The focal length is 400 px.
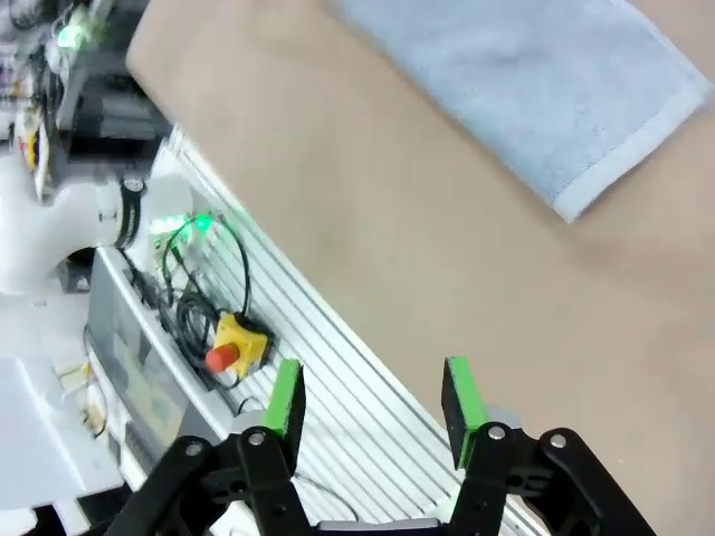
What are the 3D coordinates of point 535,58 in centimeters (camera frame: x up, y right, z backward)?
(16.8, 13.7, -26.3)

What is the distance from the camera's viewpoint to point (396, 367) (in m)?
0.367

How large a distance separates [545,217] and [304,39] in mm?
298

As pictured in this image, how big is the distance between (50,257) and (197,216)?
0.278 m

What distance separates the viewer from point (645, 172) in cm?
23.5

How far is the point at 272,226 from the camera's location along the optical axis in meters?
0.425

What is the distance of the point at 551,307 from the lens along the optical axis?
287 mm

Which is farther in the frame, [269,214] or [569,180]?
[269,214]

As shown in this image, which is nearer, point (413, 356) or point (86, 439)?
point (413, 356)

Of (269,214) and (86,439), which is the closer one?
(269,214)

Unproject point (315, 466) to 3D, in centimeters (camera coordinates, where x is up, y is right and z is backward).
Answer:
(-32.5, -7.5, -63.5)

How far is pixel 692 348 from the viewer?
0.228 m

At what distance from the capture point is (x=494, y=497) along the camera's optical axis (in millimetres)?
78

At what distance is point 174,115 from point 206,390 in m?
0.496

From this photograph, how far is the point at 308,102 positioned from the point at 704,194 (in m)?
0.363

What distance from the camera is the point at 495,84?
284 millimetres

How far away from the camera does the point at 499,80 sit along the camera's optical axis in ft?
0.924
